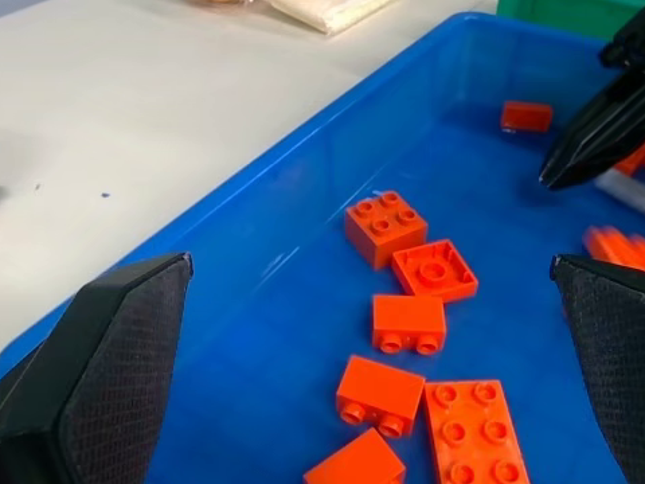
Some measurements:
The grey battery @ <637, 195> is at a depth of 28.4 cm.
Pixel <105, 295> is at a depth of 7.4 cm.
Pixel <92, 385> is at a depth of 6.2 cm.
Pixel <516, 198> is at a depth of 29.6 cm.
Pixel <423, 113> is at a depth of 34.1 cm.
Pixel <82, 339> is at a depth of 6.6 cm.
